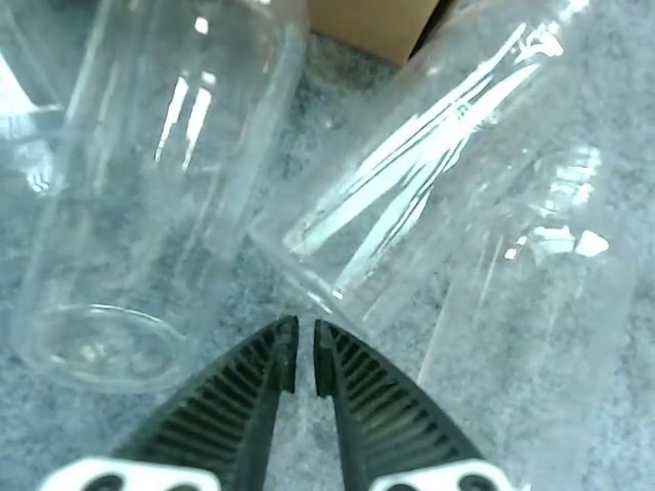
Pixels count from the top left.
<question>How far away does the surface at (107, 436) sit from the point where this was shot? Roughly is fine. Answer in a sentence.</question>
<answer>I'd say 12 cm.</answer>
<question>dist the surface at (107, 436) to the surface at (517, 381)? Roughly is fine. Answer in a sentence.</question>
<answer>It comes to 12 cm.</answer>
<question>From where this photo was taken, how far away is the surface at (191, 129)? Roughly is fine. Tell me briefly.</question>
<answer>Approximately 14 cm.</answer>
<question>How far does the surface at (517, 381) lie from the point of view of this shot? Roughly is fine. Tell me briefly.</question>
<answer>14 cm, roughly.</answer>
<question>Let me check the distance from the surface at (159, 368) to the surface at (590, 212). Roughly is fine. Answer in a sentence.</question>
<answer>They're about 14 cm apart.</answer>
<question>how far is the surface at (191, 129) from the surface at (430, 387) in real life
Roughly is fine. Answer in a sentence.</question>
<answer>I'd say 10 cm.</answer>
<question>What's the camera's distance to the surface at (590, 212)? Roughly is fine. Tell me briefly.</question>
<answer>Somewhere near 15 cm.</answer>
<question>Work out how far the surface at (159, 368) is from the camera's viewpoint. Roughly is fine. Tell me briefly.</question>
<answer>Maybe 13 cm.</answer>
